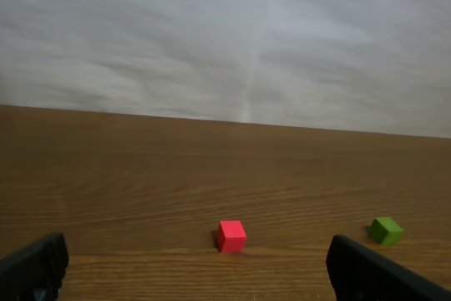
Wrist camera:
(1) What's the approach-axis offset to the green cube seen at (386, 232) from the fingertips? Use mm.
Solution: About 221 millimetres
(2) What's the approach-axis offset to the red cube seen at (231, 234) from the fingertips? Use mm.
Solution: About 168 millimetres
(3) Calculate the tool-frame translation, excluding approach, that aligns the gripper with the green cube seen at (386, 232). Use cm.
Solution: Right 24.7 centimetres, then down 18.7 centimetres
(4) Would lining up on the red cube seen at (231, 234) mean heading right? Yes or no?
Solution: Yes
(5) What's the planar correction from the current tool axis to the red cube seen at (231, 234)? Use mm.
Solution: Right 33 millimetres, then down 151 millimetres
